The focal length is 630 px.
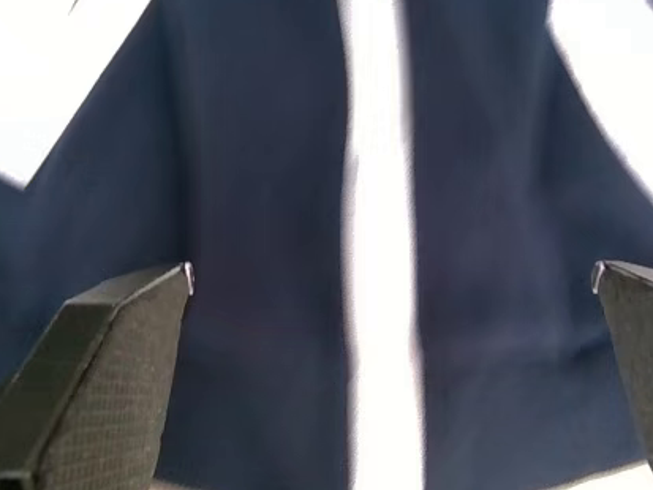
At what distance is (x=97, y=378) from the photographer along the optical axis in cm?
6.8

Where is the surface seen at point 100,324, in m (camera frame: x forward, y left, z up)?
(0.072, 0.026, -0.009)

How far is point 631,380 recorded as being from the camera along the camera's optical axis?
9.3cm

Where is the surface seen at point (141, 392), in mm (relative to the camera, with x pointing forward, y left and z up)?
(81, 24, -19)

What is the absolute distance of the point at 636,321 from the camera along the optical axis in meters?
0.091

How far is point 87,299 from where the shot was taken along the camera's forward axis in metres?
0.079

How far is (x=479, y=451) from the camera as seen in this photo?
145 mm

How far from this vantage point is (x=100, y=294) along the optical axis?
3.26 inches

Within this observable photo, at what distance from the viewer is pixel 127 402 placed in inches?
2.99

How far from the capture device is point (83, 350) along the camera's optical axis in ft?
0.226

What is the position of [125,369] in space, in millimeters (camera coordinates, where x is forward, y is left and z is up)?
(76, 24, -15)

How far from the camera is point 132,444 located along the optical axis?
0.078 meters

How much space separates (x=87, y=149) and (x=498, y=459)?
0.121 meters
